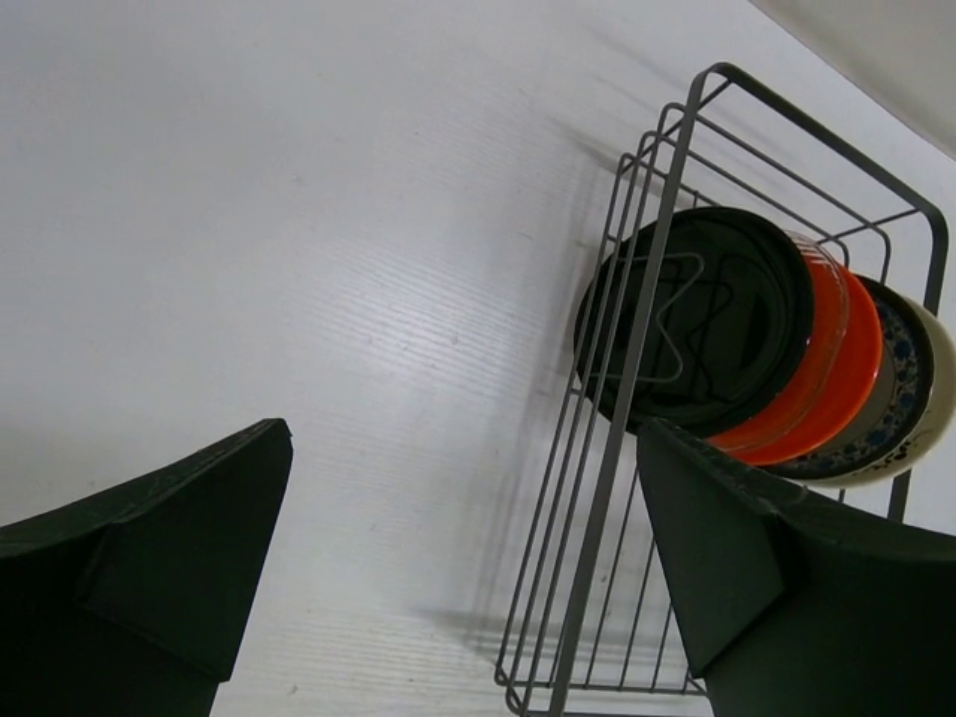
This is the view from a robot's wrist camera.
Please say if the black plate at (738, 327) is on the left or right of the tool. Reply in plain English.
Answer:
Right.
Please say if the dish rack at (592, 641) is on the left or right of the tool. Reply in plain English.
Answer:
Right.
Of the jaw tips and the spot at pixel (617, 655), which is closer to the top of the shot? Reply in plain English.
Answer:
The jaw tips are nearer the top of the shot than the spot at pixel (617, 655).
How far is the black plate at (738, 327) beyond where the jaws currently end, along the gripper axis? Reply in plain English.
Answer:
Around 14.6 cm forward.
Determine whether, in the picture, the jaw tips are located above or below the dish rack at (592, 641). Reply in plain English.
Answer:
In the picture, the jaw tips are above the dish rack at (592, 641).
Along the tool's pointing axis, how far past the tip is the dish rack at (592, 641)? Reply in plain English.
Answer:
The dish rack at (592, 641): 2.9 cm.
